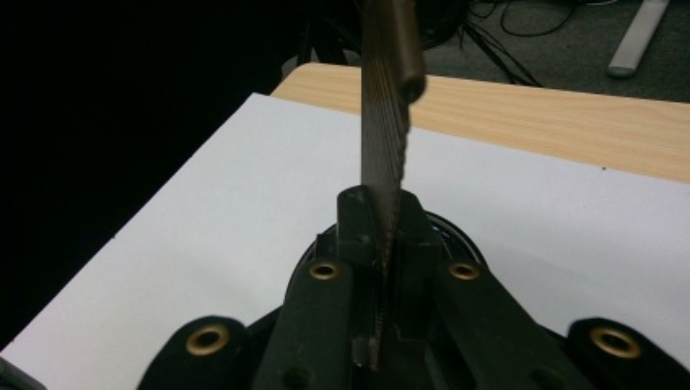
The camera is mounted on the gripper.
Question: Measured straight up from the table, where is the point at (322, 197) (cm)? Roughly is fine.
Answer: 2 cm

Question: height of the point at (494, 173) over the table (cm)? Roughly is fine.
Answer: 2 cm

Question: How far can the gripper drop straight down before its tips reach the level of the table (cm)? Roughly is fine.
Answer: 17 cm

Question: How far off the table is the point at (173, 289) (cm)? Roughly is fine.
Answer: 3 cm

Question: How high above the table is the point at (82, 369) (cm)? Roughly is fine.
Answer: 3 cm

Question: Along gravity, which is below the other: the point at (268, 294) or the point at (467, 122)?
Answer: the point at (467, 122)

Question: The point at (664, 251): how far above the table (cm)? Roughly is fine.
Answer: 2 cm

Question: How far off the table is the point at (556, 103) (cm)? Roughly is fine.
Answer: 0 cm

